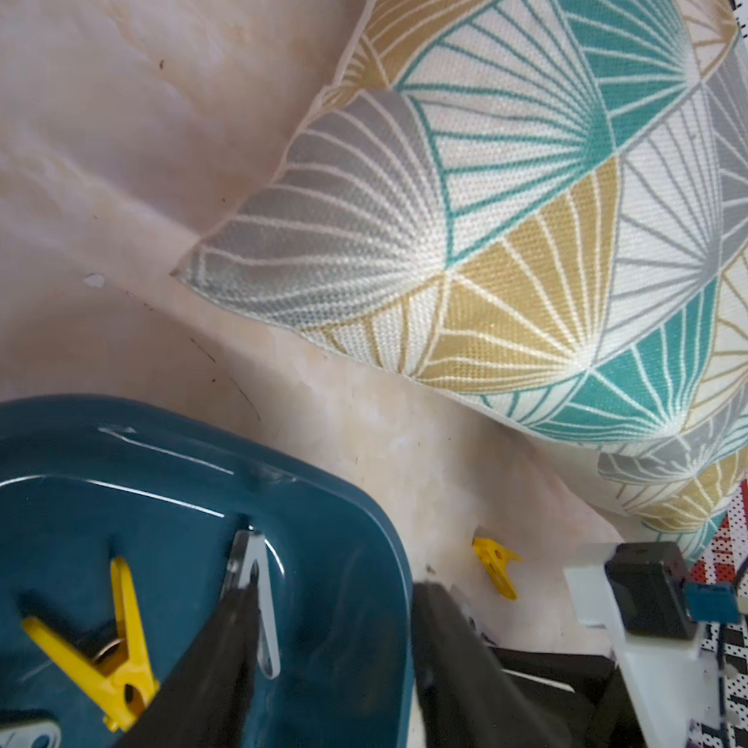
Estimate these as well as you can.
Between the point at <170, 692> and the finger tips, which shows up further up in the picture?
the finger tips
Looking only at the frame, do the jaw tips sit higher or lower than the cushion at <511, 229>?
lower
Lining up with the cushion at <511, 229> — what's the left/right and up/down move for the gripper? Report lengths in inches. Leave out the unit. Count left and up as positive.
-2.1, +2.6
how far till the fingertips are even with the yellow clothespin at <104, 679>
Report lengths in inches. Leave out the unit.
0.5
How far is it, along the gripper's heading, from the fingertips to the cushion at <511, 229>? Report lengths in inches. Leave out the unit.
2.7
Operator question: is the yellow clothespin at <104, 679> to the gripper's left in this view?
yes
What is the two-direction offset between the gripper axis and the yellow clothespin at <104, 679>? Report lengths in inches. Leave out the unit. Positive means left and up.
+2.8, -2.0
